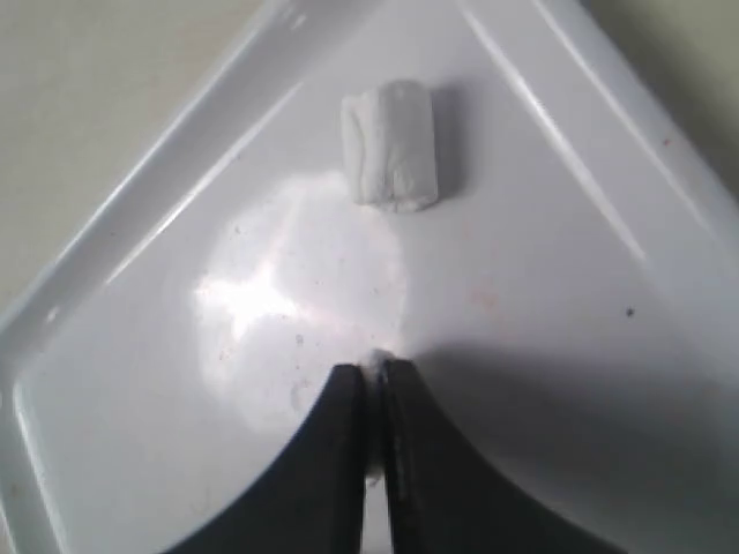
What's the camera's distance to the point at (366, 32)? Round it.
14 cm

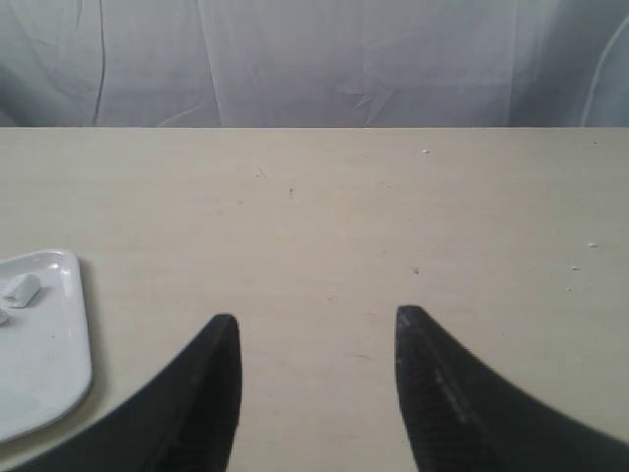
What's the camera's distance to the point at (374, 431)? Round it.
29 cm

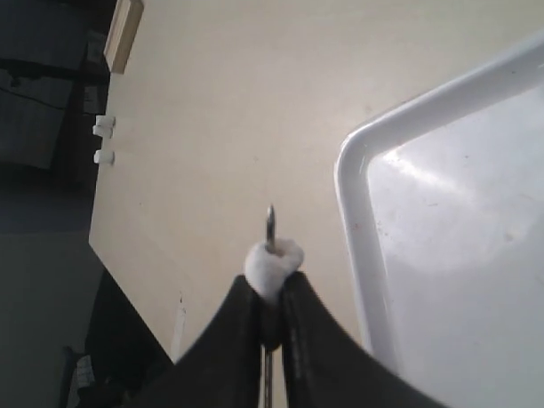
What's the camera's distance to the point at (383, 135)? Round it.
26 cm

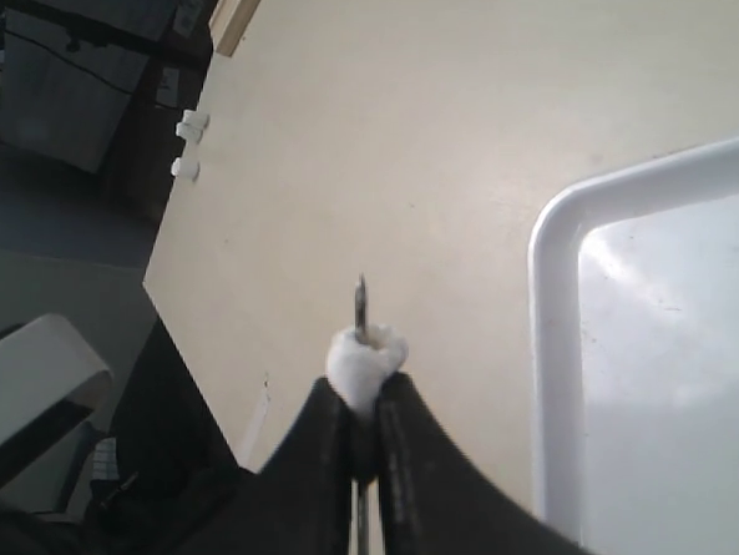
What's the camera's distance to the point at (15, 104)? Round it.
160 cm

